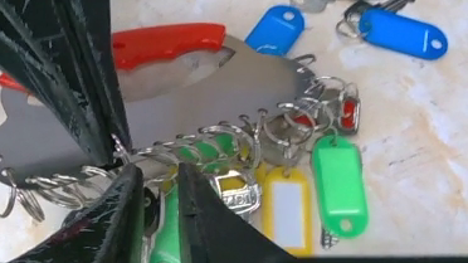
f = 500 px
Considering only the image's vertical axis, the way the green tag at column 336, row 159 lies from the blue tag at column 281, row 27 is down.
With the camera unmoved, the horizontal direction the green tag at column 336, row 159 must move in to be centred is left.
